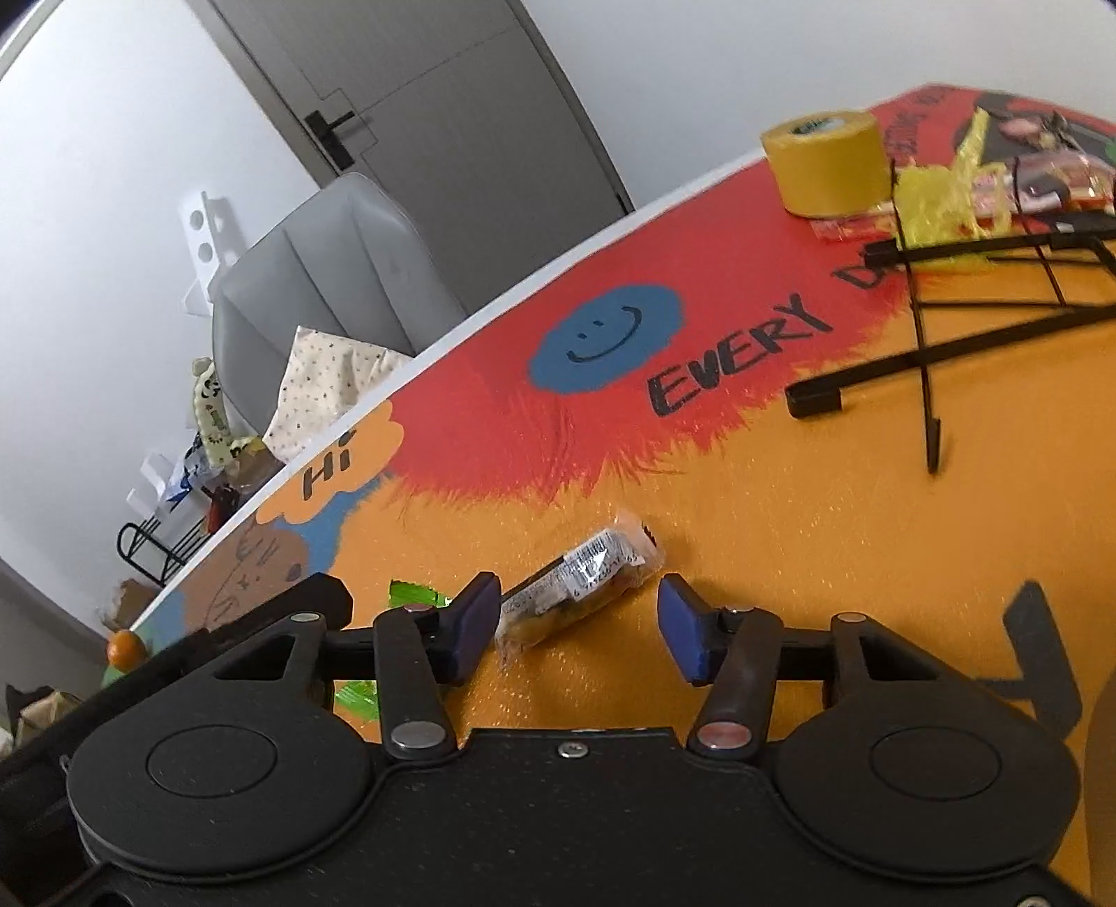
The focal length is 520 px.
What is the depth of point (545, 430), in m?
0.258
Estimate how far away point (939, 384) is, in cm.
16.4
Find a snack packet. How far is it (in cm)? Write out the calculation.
Position in the image: (618, 559)
Opposite edges: (551, 561), (588, 614)
Apparent span = sqrt((588 - 551)^2 + (614 - 561)^2) = 65 px
Actual span ≈ 2.2 cm
Depth = focal length * actual span / apparent span = 520 * 2.2 / 65 = 17.6 cm
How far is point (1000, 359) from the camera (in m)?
0.154
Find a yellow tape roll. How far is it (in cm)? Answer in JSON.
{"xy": [831, 165], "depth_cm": 23.9}
